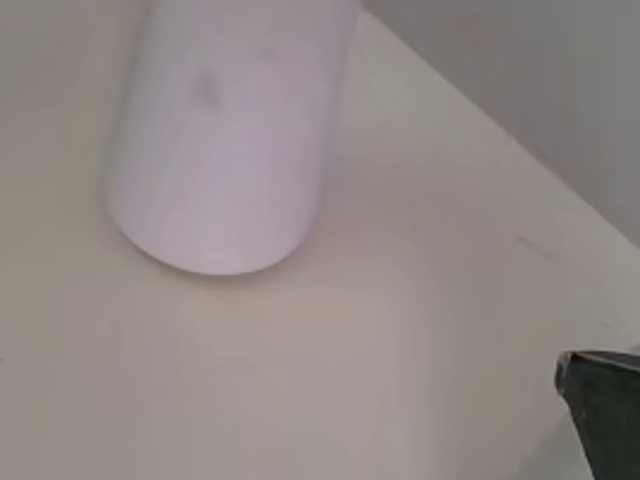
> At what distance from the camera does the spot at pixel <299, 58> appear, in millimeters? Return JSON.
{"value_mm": 282}
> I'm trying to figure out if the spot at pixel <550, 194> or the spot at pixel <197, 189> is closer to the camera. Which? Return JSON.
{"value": "spot at pixel <197, 189>"}
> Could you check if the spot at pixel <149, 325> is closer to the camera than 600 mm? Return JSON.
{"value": true}
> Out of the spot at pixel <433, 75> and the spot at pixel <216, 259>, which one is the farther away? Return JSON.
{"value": "spot at pixel <433, 75>"}
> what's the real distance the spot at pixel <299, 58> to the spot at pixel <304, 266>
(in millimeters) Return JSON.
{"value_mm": 103}
